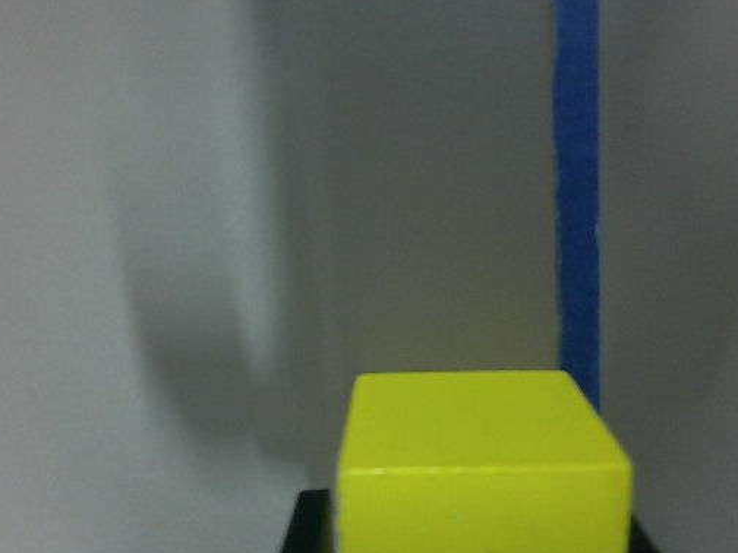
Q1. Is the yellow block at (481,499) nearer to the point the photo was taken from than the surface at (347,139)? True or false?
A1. True

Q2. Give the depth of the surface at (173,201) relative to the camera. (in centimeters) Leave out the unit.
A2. 15.7

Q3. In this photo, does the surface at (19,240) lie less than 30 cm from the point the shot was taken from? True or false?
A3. True

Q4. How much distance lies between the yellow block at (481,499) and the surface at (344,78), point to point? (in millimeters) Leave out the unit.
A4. 92

